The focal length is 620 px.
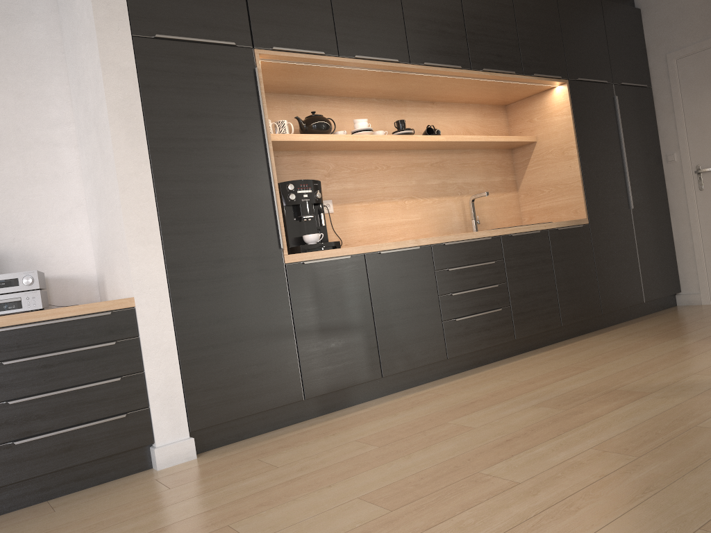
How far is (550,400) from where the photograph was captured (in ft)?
9.33

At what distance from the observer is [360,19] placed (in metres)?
3.50

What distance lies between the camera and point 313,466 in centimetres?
238

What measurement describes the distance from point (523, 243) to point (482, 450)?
2.16 meters

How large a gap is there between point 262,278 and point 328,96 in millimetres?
1597

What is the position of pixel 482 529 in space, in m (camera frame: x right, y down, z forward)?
(0.34, 0.70, 1.64)

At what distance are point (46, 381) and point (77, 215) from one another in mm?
996

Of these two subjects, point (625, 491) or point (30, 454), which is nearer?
point (625, 491)

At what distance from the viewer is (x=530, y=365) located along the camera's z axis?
12.2ft

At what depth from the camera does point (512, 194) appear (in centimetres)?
504

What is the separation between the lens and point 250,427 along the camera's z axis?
9.72 ft

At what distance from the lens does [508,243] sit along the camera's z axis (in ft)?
13.4

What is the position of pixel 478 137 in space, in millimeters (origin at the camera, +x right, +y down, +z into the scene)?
(892, -937, 4481)

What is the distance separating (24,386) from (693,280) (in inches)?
199

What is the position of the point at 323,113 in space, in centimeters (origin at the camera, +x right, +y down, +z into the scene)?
(-21, -100, 402)

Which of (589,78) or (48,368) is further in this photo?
(589,78)

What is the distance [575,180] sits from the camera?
15.2 ft

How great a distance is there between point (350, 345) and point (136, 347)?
1.12 metres

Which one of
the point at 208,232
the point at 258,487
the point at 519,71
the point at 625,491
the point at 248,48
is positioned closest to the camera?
the point at 625,491

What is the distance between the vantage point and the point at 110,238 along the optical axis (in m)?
2.85

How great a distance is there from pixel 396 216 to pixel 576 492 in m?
2.73

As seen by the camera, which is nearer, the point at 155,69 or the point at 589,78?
the point at 155,69

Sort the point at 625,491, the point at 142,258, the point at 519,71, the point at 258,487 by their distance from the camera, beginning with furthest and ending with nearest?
the point at 519,71, the point at 142,258, the point at 258,487, the point at 625,491
